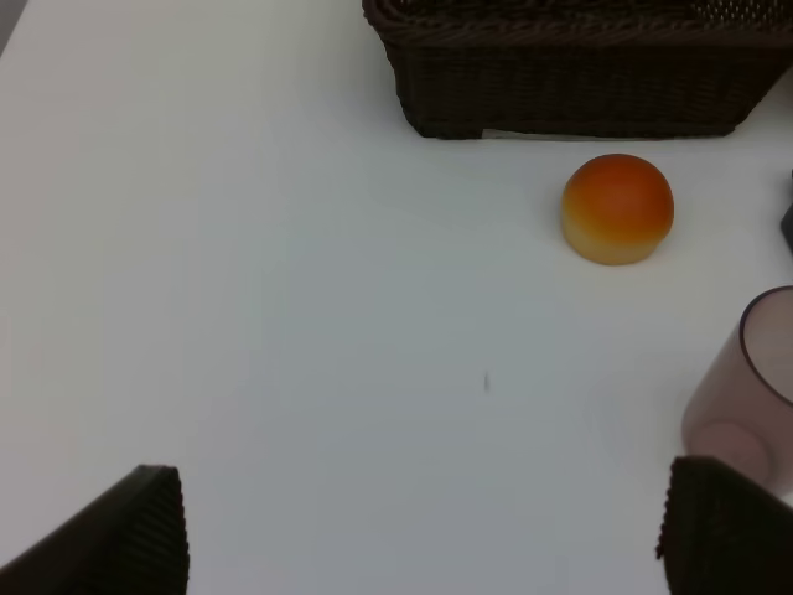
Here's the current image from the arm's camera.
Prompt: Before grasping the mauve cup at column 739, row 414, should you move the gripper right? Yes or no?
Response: yes

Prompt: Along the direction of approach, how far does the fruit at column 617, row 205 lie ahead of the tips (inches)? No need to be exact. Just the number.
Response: 13

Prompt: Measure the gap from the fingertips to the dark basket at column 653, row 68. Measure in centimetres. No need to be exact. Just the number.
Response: 40

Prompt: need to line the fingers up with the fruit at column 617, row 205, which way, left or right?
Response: right

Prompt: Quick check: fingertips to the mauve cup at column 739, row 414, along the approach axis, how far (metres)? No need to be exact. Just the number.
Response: 0.18

